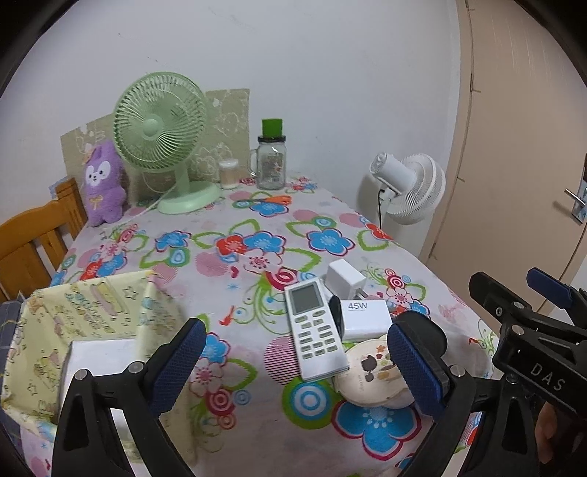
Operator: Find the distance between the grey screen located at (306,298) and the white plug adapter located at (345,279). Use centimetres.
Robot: ~5.1 centimetres
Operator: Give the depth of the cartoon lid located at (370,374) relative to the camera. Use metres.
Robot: ~0.174 metres
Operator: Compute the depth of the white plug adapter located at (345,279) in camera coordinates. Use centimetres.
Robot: ~25.9 centimetres
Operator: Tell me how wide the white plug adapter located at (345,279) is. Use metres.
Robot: ~0.048 metres
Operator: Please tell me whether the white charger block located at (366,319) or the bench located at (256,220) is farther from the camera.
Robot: the bench
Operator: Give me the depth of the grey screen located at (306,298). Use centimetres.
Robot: ~25.0 centimetres
